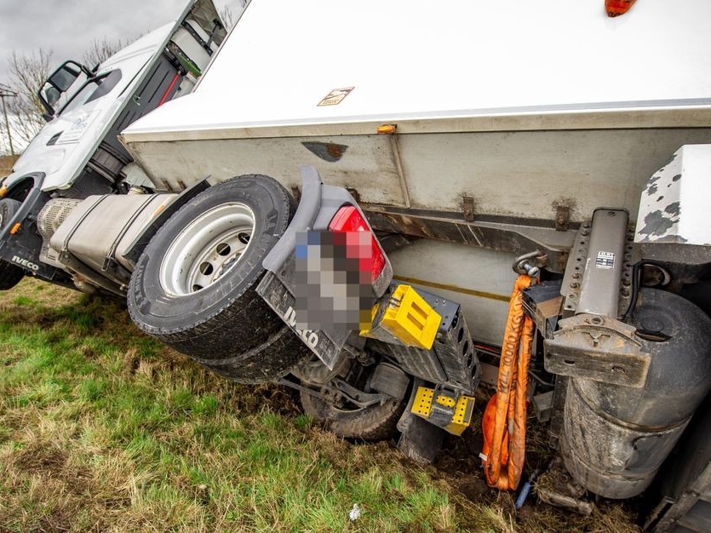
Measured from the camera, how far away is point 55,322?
456 centimetres

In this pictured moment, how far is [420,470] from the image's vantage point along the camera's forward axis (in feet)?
7.75

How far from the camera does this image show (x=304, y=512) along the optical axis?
2.02m

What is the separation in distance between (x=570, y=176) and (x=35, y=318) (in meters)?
5.41

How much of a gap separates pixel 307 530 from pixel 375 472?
1.52 ft

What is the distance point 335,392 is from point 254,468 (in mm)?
598

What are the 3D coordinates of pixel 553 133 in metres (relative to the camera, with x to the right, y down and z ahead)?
(0.81, -0.55, 1.75)

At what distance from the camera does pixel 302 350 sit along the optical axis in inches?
84.6

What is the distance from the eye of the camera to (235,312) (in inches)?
73.8

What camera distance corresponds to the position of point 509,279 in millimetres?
2389

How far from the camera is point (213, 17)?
4.96 meters

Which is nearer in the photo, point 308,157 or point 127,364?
point 308,157

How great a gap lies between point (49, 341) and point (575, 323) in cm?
449

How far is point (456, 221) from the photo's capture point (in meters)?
2.29

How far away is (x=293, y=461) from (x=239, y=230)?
1342 millimetres

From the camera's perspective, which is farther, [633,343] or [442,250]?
[442,250]

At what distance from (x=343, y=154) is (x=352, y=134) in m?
0.17

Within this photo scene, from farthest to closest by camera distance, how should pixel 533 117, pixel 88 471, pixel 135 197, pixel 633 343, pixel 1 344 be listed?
pixel 1 344 > pixel 135 197 > pixel 88 471 > pixel 533 117 > pixel 633 343

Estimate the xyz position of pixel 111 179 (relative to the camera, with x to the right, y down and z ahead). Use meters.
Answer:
(-2.51, -0.90, 4.35)

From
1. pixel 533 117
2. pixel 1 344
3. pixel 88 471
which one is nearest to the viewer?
pixel 533 117

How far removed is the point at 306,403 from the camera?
109 inches

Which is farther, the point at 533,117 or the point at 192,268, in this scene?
the point at 192,268

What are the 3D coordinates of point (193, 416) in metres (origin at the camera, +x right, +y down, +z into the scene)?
(-1.04, 0.96, 2.73)
